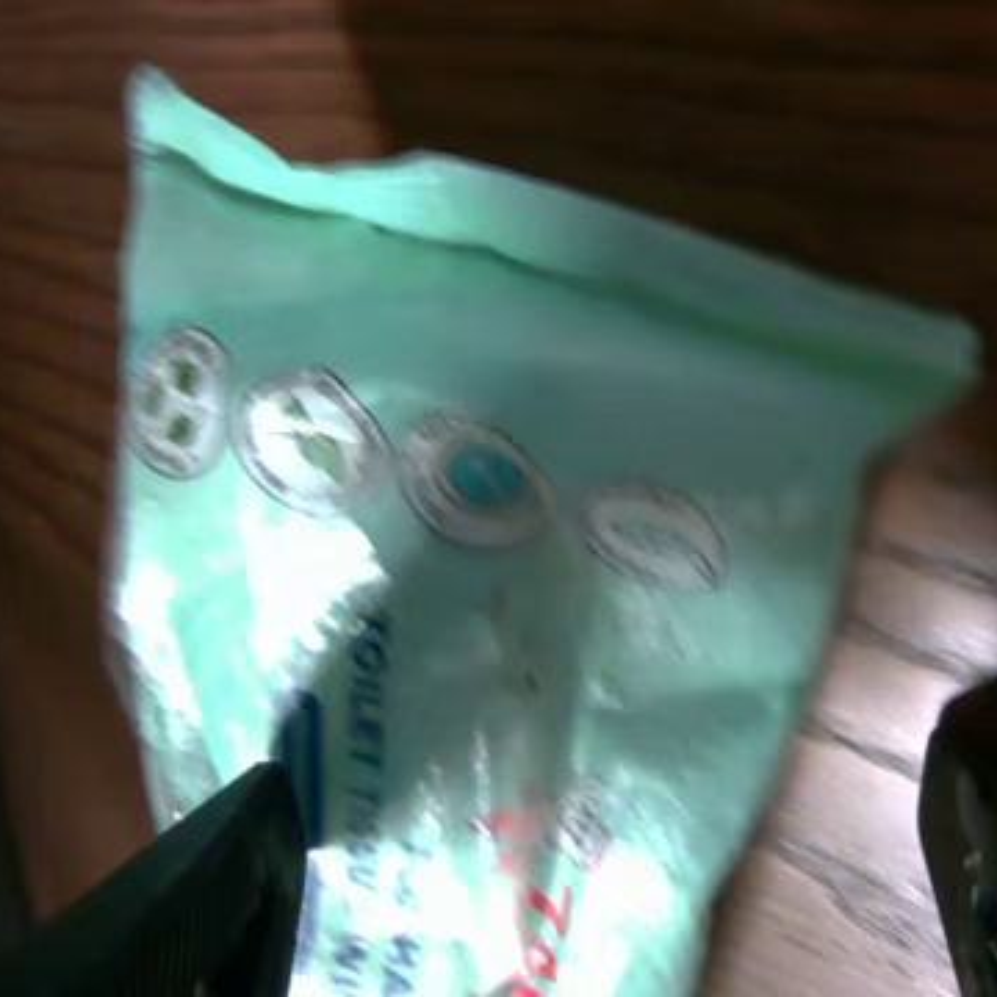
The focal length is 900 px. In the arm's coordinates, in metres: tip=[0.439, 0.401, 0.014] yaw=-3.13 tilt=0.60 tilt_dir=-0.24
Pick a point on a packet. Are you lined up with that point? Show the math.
Packet: pixel (510, 416)
Spot straight below the gripper: (591, 824)
Offset right in the picture ≈ -0.004 m
Offset up in the picture ≈ 0.044 m
Picture right, in the arm's axes = (cos(yaw), sin(yaw)) = (cos(-3.13), sin(-3.13)) = (-1.000, -0.012)
Picture up, in the arm's axes = (-sin(yaw), cos(yaw)) = (0.012, -1.000)
Move = offset right × picture right + offset up × picture up = -0.004 × (-1.000, -0.012) + 0.044 × (0.012, -1.000) = (0.005, -0.044) m
Target = tip + move = (0.439, 0.401) + (0.005, -0.044) = (0.444, 0.357) m
Length of the move = √(0.005² + (-0.044)²) = 0.044 m
Lined up (within 0.02 m)? 0.044 ≥ 0.02, so no
